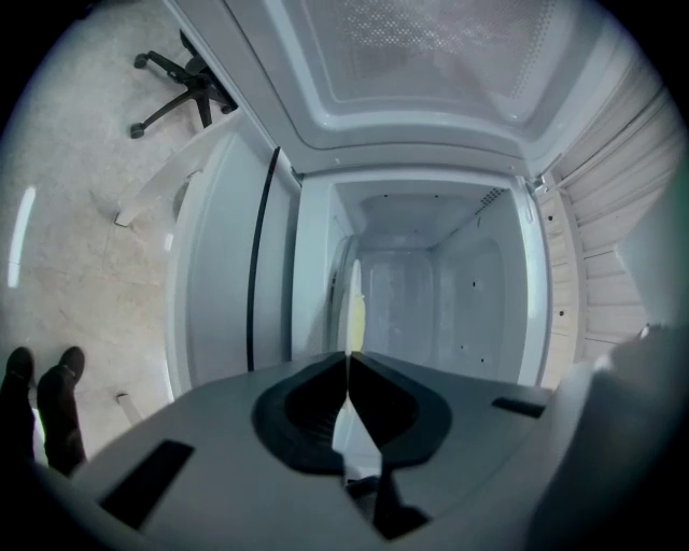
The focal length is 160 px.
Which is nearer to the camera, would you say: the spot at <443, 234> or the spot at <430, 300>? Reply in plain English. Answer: Comparing the spot at <443, 234> with the spot at <430, 300>, the nearer to the camera is the spot at <443, 234>.
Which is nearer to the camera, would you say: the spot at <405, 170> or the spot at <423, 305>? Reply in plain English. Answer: Comparing the spot at <405, 170> with the spot at <423, 305>, the nearer to the camera is the spot at <405, 170>.
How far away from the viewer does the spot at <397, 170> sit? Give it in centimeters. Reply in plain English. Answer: The spot at <397, 170> lies at roughly 12 centimetres from the camera.
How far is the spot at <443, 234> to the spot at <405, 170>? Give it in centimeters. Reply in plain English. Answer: Going straight from the spot at <443, 234> to the spot at <405, 170> covers 17 centimetres.
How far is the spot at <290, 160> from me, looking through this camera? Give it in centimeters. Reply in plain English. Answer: The distance between the lens and the spot at <290, 160> is 11 centimetres.
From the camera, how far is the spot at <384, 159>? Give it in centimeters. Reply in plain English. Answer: Measured from the camera, the spot at <384, 159> is 11 centimetres away.
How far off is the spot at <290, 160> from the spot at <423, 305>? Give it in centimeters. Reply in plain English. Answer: The estimated distance from the spot at <290, 160> to the spot at <423, 305> is 35 centimetres.
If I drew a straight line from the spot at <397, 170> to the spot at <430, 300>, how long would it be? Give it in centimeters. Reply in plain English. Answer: As the crow flies, the spot at <397, 170> to the spot at <430, 300> is 29 centimetres.
